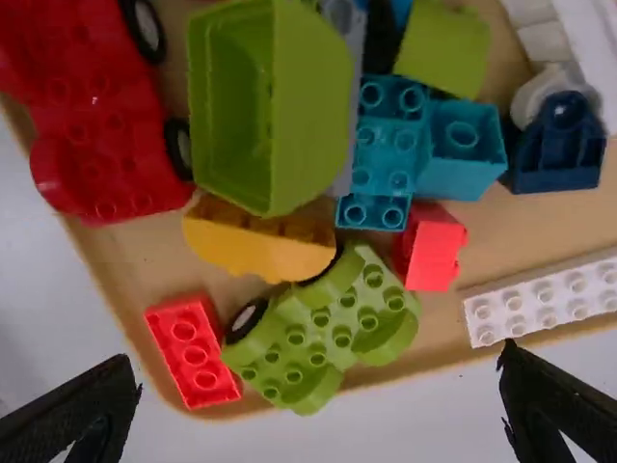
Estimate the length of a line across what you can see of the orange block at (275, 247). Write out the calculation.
Physical size ≈ 6.4 cm
Edges: (182, 226), (331, 260)
Apparent size = √((331 - 182)² + (260 - 226)²) = 153 px
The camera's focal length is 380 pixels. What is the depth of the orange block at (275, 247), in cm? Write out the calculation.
Depth = focal length · physical size / apparent size = 380 · 6.4 / 153 = 15.9 cm
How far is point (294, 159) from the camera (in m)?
0.118
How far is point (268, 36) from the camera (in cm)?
14.8
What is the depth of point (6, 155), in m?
0.177
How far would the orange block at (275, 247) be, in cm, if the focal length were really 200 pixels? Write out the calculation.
Depth = focal length · physical size / apparent size = 200 · 6.4 / 153 = 8.4 cm
